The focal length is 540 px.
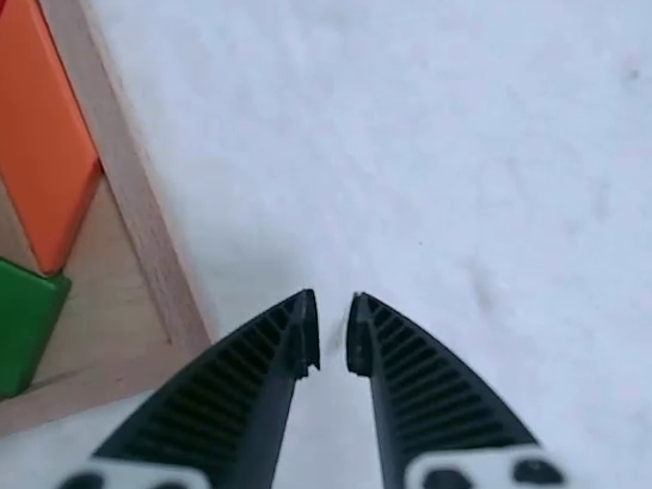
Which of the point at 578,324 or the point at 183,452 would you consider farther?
the point at 578,324

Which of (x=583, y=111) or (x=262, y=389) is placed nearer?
(x=262, y=389)

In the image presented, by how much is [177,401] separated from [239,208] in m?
0.07

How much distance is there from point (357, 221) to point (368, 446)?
70 millimetres

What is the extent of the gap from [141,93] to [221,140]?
0.03m

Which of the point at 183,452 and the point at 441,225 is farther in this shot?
the point at 441,225

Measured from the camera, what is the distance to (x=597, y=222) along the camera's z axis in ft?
0.51

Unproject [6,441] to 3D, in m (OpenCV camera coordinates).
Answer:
(-0.098, 0.060, 0.169)

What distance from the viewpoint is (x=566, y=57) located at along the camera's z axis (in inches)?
5.68

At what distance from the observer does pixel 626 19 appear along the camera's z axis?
14.2 centimetres

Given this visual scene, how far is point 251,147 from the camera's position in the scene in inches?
5.92

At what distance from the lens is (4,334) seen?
15.5 cm

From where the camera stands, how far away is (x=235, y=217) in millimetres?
155

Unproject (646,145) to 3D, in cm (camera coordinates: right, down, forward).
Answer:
(8.8, -2.7, 14.9)

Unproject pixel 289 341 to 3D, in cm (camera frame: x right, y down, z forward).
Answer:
(-0.8, 2.0, 11.6)

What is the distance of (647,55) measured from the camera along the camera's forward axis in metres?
0.14

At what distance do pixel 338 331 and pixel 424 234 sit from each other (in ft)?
0.12

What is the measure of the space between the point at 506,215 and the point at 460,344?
40mm

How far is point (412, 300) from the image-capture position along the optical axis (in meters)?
0.16

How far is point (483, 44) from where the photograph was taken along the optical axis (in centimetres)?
14.4
